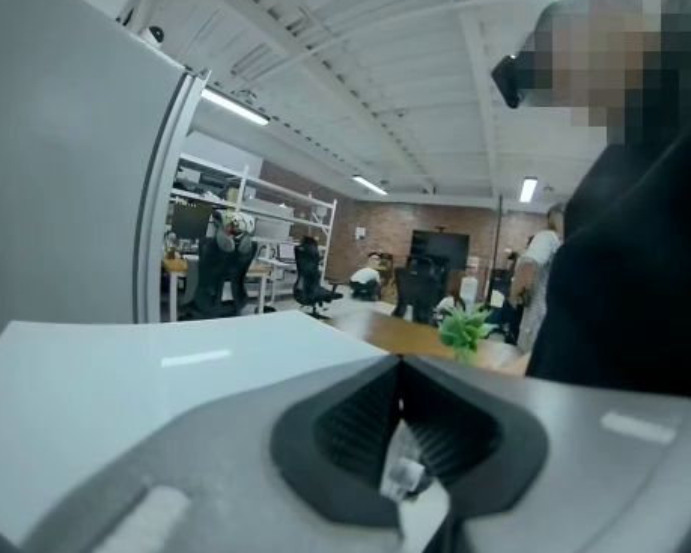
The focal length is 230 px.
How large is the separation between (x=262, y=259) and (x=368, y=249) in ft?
7.137

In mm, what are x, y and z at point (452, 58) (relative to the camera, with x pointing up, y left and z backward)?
(1893, -862, -1266)

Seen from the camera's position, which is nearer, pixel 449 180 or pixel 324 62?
pixel 324 62

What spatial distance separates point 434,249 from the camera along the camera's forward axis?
3.992 m

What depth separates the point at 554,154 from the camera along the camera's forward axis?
2.003 meters

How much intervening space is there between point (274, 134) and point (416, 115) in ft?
7.442

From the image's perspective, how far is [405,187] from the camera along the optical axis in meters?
4.144

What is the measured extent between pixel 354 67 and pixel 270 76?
0.931 meters

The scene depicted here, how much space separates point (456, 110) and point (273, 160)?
3252 millimetres

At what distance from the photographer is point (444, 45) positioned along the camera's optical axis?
1.164 meters

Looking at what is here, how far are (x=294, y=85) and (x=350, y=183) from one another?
2.399m

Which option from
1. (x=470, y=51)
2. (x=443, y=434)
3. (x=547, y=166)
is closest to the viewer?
(x=443, y=434)

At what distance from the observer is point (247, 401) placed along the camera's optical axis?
72 millimetres

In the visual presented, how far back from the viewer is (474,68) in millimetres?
1129

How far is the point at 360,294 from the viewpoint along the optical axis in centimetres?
388.8

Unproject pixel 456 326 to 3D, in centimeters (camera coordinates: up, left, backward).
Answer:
(-13.7, -28.5, -54.5)

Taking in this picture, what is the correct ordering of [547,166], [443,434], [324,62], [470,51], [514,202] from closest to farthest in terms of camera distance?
1. [443,434]
2. [470,51]
3. [324,62]
4. [547,166]
5. [514,202]

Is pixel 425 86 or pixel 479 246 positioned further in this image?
pixel 479 246

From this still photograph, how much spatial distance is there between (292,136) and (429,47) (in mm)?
2721

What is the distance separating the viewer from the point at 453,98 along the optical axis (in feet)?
5.855

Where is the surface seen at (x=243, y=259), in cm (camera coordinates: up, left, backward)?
(12.2, 85.5, -185.9)

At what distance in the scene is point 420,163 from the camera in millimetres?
3597

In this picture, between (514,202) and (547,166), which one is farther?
(514,202)
